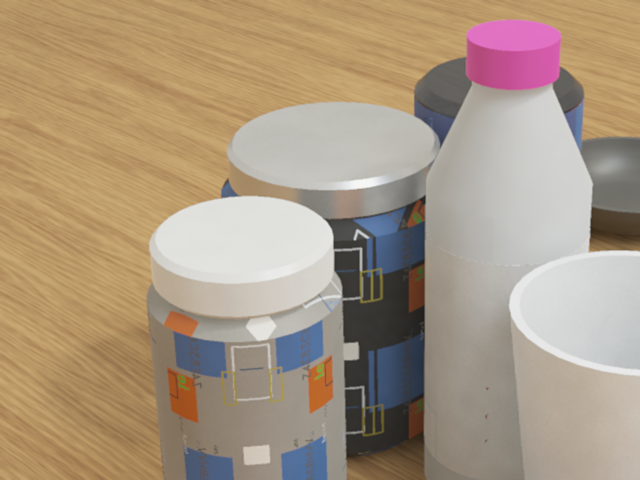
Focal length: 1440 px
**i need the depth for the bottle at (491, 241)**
46.7 centimeters.

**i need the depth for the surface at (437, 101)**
54.8 centimeters.

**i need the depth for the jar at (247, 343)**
41.8 centimeters.

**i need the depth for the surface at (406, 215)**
51.0 centimeters.

